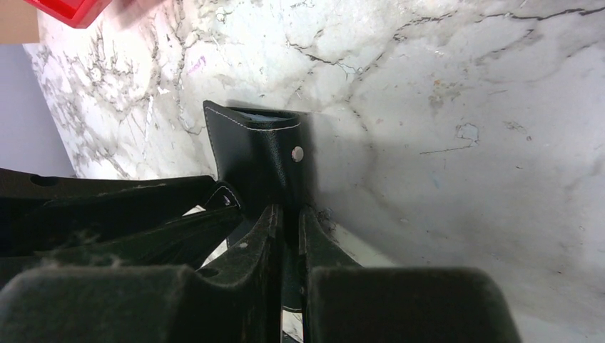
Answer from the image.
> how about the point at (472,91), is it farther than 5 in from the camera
no
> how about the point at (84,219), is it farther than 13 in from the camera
no
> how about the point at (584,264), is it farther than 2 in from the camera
yes
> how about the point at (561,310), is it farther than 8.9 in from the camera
no
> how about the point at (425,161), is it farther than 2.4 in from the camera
yes
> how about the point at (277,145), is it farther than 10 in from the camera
no
